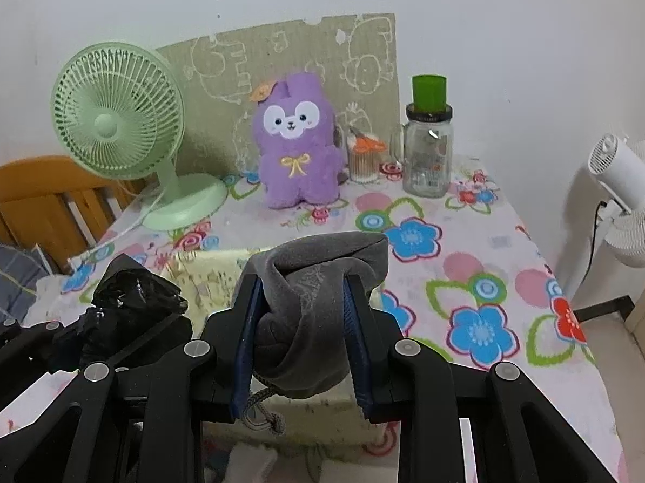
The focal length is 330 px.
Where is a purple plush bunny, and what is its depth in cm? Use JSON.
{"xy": [295, 142], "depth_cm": 50.6}
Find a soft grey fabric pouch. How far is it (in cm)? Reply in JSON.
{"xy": [311, 301], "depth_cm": 10.8}
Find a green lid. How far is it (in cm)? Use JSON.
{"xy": [429, 93], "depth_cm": 42.7}
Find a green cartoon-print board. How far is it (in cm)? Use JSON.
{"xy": [374, 47], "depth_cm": 52.1}
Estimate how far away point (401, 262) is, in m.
0.40
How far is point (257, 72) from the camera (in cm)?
56.4
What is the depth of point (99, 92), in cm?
36.8
